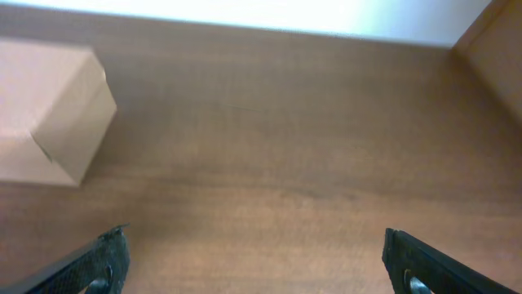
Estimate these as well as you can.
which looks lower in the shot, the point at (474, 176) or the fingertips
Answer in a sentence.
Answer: The fingertips are lower in the shot.
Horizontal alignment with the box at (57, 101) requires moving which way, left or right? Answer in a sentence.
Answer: With respect to the fingers, the box at (57, 101) is located on the left.
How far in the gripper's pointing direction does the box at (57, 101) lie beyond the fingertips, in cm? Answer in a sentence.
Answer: The approach-axis offset between the TCP and the box at (57, 101) is 18.1 cm.
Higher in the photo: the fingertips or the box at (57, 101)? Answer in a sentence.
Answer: The box at (57, 101) is higher in the photo.
